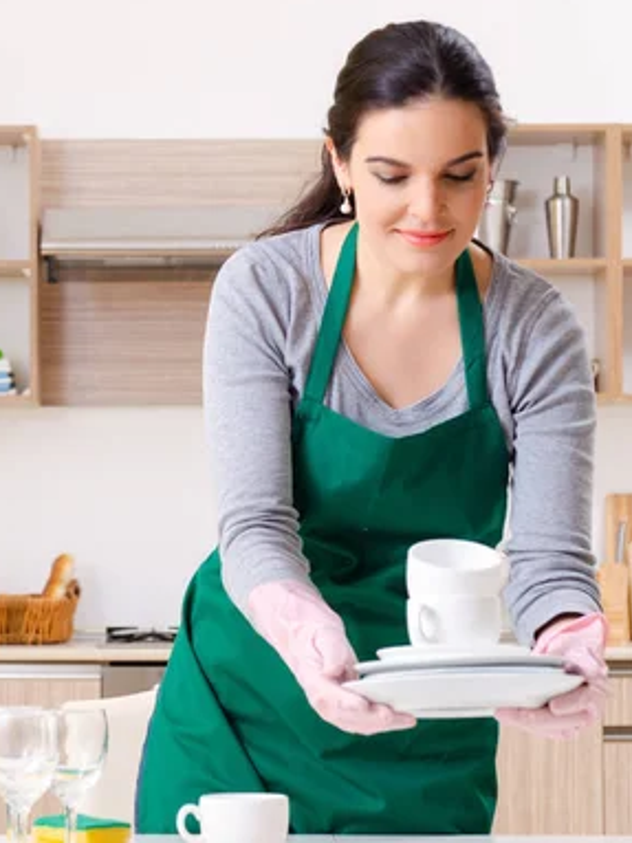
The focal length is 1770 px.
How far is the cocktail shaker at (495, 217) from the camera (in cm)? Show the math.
Edge pixels: (510, 178), (494, 253)
True size ≈ 19.3 cm
Size in pixels = sqrt((510 - 494)^2 + (253 - 178)^2) = 77 px
Distance = focal length * true size / size in pixels = 1770 * 19.3 / 77 = 443.6 cm
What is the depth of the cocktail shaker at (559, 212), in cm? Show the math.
Edge pixels: (561, 174), (561, 259)
True size ≈ 21.6 cm
Size in pixels = 259 - 174 = 85 px
Distance = focal length * true size / size in pixels = 1770 * 21.6 / 85 = 449.8 cm
